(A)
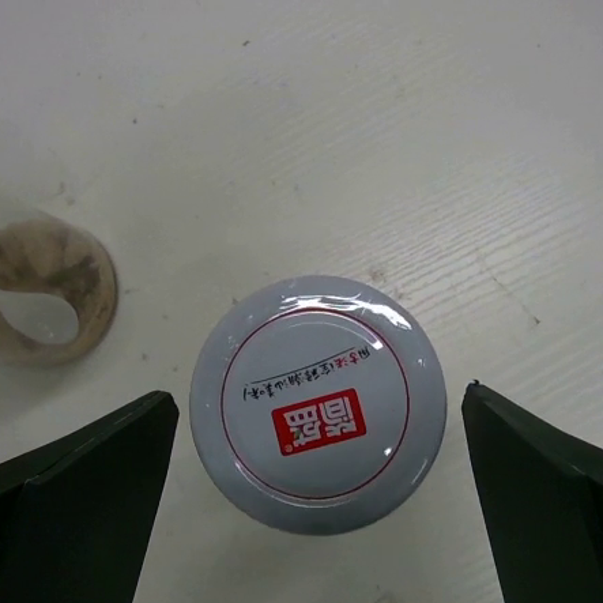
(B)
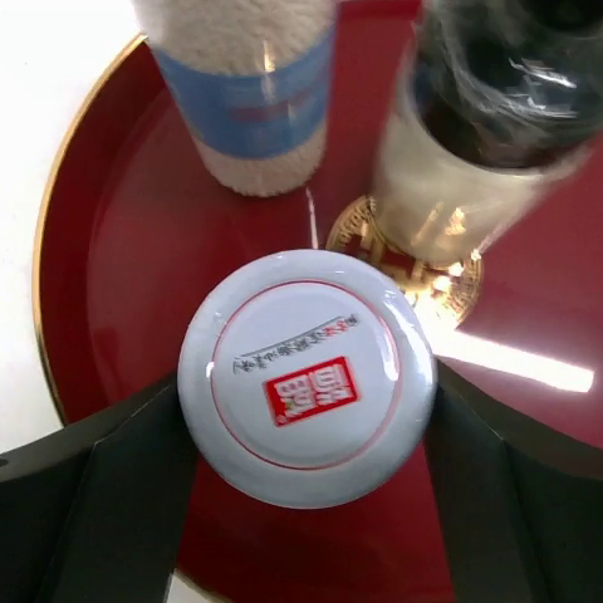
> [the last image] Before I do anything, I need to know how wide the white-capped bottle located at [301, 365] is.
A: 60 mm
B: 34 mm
A
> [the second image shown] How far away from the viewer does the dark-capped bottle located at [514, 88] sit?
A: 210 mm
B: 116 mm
B
